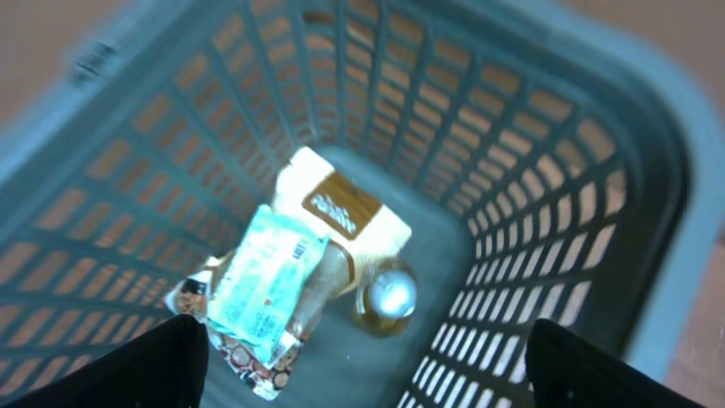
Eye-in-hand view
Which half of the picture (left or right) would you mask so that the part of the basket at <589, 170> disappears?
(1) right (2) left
(1)
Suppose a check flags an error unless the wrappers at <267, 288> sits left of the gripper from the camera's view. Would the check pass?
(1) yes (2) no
(1)
